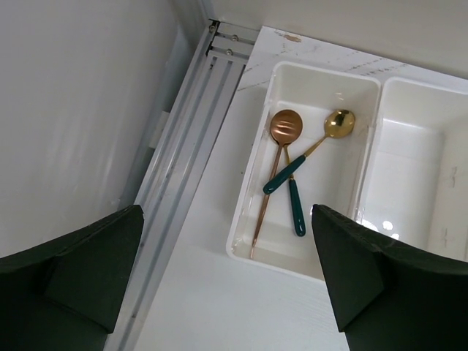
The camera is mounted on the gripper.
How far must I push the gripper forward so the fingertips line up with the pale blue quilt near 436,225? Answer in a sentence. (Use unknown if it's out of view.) unknown
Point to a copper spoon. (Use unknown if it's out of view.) 284,129
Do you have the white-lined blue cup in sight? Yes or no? no
